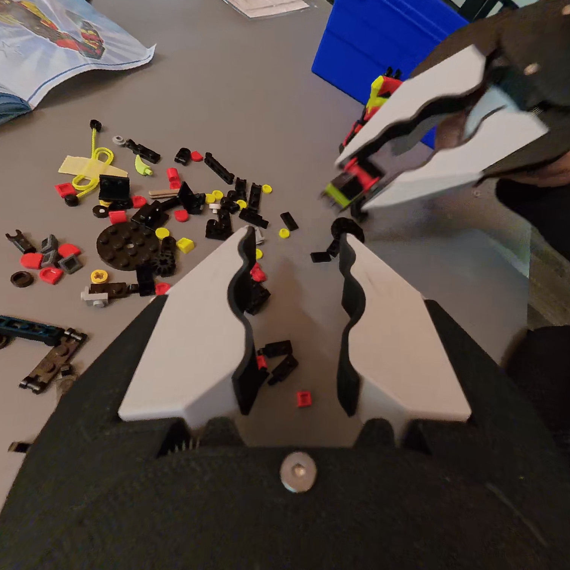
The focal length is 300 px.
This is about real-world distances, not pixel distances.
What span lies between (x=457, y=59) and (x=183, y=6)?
325 mm

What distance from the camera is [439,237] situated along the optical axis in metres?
0.31

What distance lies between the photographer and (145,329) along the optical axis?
86 mm

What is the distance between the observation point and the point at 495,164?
152 millimetres

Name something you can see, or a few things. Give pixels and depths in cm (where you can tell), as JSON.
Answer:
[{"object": "table", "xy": [239, 90], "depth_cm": 29.7}, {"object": "open booklet", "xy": [19, 34], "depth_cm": 20.9}, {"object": "round plate", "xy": [127, 247], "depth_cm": 18.4}, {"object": "blue bin", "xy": [377, 31], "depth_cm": 31.0}, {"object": "string", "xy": [92, 168]}]

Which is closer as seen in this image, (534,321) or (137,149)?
(137,149)

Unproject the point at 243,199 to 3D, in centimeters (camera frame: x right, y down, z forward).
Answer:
(-3.0, -6.7, 23.2)

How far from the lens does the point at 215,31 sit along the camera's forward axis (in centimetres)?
32.8

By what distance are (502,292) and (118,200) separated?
35.7cm

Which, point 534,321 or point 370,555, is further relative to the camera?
point 534,321

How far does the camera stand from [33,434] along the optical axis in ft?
0.45

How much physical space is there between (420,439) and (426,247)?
26.8 centimetres

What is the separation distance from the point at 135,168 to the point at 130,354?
17.6 cm

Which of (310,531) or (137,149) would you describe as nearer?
(310,531)

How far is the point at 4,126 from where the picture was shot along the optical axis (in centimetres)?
19.0

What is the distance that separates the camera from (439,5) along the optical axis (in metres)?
0.41

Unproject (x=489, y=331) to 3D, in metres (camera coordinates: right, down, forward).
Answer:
(0.190, 0.041, 0.272)

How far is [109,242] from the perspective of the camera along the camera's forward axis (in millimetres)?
180
